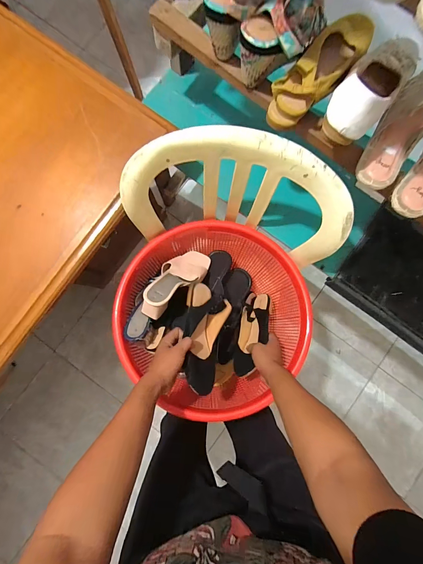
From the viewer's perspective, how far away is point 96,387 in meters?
1.26

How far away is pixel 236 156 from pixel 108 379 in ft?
3.65

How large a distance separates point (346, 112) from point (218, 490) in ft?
2.13

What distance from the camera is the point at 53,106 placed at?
0.57 meters

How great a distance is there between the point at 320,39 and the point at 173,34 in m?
0.26

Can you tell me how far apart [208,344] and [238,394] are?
0.17 metres

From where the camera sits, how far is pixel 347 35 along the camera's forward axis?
484 mm

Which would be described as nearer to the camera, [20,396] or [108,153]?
[108,153]

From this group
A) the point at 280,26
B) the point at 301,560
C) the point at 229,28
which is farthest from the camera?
the point at 229,28

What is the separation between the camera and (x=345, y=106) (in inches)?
15.58

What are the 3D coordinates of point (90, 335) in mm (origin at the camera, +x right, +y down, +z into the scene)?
(-540, 237, 1279)

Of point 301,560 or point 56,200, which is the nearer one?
point 301,560

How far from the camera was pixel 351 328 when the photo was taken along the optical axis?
1.28 m

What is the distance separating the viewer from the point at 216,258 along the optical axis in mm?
794

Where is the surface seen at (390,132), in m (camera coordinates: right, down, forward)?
(0.304, -0.255, 0.488)

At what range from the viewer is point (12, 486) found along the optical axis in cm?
119.6

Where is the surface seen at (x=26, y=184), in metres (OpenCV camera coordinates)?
(-0.363, -0.193, 0.565)

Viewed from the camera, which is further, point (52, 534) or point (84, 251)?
point (84, 251)

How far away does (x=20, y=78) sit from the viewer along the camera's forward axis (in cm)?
57.9

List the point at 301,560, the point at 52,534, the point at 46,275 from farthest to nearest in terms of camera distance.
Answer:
the point at 46,275 → the point at 301,560 → the point at 52,534

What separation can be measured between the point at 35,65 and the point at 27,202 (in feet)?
0.93

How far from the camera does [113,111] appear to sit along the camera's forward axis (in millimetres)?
572

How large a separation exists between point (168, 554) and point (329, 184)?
55.5cm
